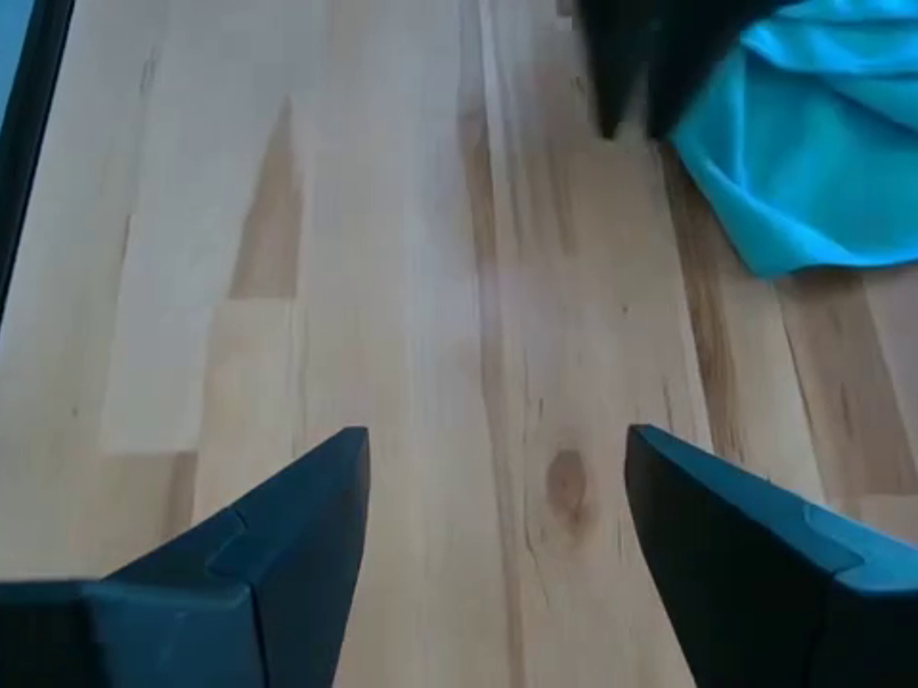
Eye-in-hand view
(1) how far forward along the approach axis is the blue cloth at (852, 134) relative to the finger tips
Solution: 0.249 m.
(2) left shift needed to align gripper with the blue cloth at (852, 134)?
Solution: Nope.
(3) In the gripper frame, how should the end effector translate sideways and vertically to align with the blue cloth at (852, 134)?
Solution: 0.206 m right / 0.046 m up.
